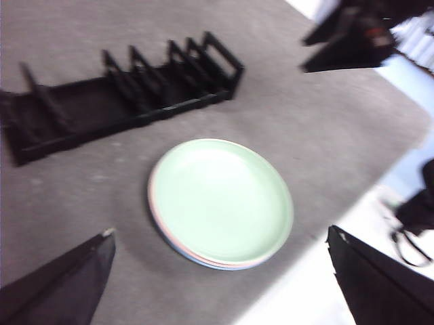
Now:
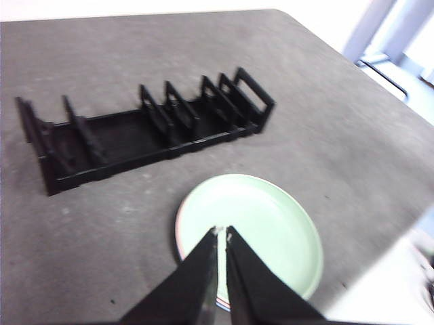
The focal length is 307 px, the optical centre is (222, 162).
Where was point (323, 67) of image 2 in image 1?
[293, 32]
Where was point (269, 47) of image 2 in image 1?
[238, 12]
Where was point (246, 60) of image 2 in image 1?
[214, 26]
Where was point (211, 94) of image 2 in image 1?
[180, 60]
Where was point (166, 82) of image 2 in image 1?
[131, 48]
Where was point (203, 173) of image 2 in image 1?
[175, 140]
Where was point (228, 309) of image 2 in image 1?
[204, 265]
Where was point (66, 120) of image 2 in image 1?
[28, 89]
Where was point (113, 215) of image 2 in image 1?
[85, 184]
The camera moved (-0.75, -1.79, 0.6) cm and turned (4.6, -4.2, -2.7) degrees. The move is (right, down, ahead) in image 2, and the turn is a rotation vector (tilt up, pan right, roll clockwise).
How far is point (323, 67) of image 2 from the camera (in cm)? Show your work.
Match in image 1: (293, 32)
Lens distortion: small
With the camera's turn undone = (293, 32) rotated by (-4.6, 4.2, 2.7) degrees = (320, 62)
Parallax in y = 62 - 67 = -5 px, too small to triangulate
Depth by eye ~ 93.2 cm
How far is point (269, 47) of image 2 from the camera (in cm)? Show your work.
Match in image 1: (238, 12)
Lens distortion: small
With the camera's turn undone = (238, 12) rotated by (-4.6, 4.2, 2.7) degrees = (266, 42)
Parallax in y = 42 - 47 = -5 px, too small to triangulate
Depth by eye ~ 92.0 cm
